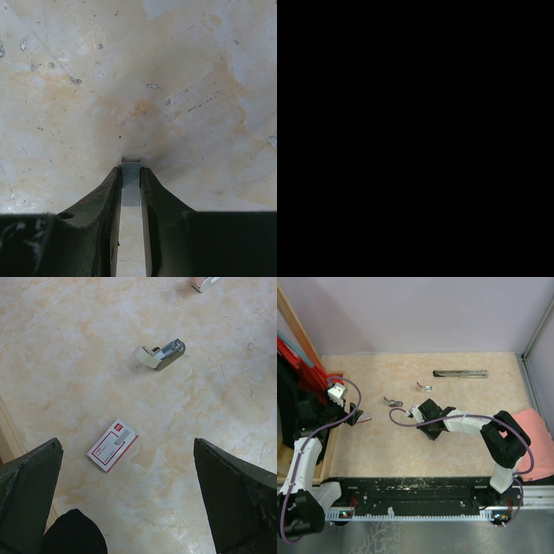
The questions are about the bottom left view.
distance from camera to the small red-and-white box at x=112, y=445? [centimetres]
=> Seen from the camera, the small red-and-white box at x=112, y=445 lies at a depth of 31.4 centimeters.
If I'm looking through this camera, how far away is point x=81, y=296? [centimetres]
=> From the lens, point x=81, y=296 is about 41.1 centimeters away.
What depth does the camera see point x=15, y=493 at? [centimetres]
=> The estimated depth of point x=15, y=493 from the camera is 8.6 centimeters.
